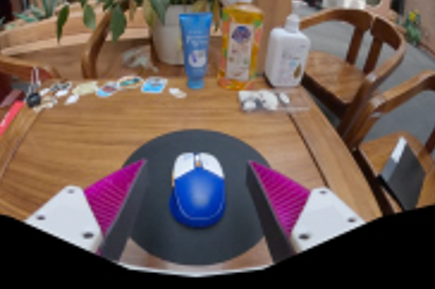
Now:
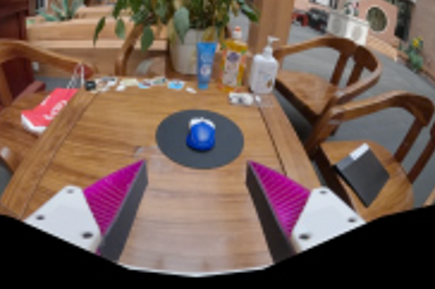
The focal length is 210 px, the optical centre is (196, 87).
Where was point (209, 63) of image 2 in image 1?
[202, 47]
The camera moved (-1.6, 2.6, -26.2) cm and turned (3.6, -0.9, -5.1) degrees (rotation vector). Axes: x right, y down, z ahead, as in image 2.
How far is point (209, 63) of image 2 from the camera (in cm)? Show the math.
In image 1: (202, 47)
Lens distortion: small
With the camera's turn undone = (202, 47) rotated by (-3.6, 0.9, 5.1) degrees = (208, 61)
Disparity in y = 61 - 63 = -2 px, too small to triangulate
Estimated depth: about 67.5 cm
